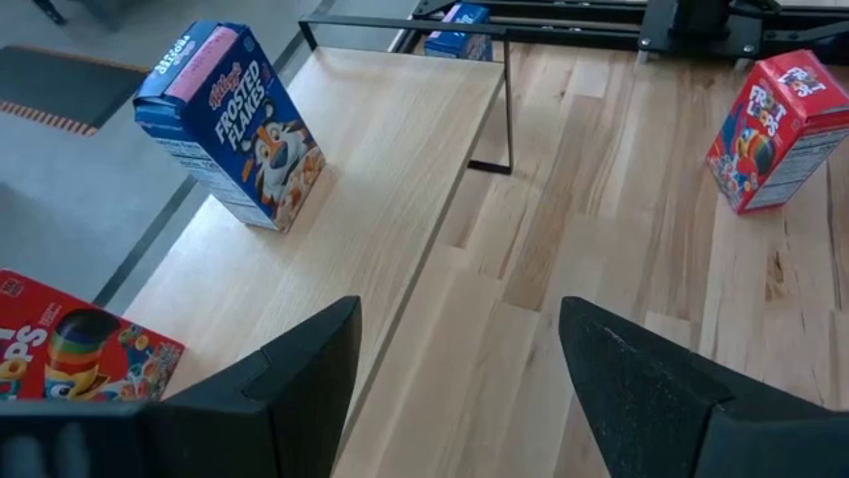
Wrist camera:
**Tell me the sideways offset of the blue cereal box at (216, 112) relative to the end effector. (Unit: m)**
left: 0.127

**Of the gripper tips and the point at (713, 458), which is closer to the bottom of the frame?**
the point at (713, 458)

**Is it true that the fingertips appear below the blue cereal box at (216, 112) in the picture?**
yes

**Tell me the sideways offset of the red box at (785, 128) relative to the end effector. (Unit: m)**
right: 0.267

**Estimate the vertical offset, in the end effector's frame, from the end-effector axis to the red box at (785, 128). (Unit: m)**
up: 0.026

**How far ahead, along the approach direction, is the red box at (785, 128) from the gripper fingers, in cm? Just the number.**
24.4

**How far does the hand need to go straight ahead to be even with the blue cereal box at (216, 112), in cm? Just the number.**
15.0

